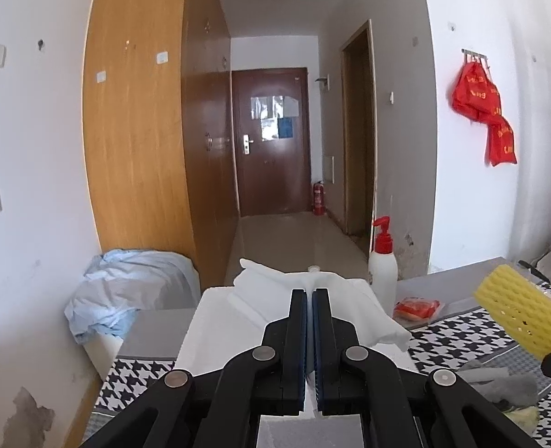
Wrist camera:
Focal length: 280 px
how far away is the sleeve at (531, 314) from the camera in this shot
Report lengths in meters. Around 0.12 m.
What's the distance from my viewpoint to the white soft cloth at (261, 279)? Report lengths in meters. Around 0.14 m.
Along the viewing direction, how far away is pixel (453, 202)? Report lengths in meters. Around 1.34 m.
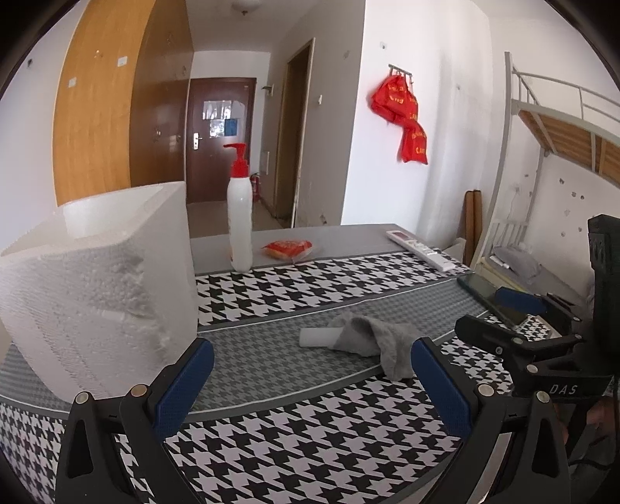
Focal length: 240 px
how far away is the tube at (320, 336) from the camera in this shot
Report lengths in meters. Around 0.26 m.
What's the distance from my viewpoint to pixel (454, 216)? Report lengths in meters. Around 1.95 m.
Along the viewing direction, how far away is pixel (402, 270)? Report lengths in meters. Around 0.44 m.
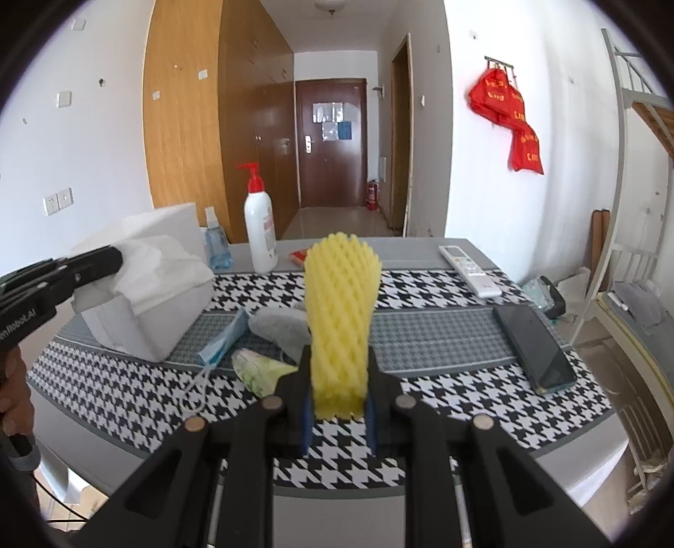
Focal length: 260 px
how far away is the green-white packet at (261, 371) from the camera in this shot
Report lengths in meters. Around 0.23 m.
What's the distance from my viewpoint to the phone at (535, 350)? Report lengths in meters. Around 0.25 m.
Along the viewing direction, how far away is pixel (412, 501)? Report lengths in meters. Around 0.04 m.
